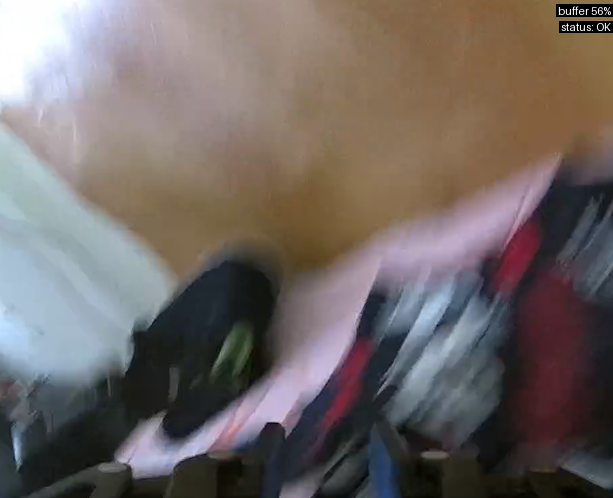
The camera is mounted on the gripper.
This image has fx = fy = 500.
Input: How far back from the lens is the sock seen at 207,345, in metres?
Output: approximately 0.393 m
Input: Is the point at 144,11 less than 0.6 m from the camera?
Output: yes
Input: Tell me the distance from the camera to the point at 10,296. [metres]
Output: approximately 0.749 m
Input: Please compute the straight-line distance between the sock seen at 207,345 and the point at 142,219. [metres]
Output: approximately 0.189 m
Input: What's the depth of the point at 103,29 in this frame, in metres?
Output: approximately 0.387 m
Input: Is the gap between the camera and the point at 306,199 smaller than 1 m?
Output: yes
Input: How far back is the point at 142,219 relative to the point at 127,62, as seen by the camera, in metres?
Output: approximately 0.117 m
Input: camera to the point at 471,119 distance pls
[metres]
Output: approximately 0.337 m
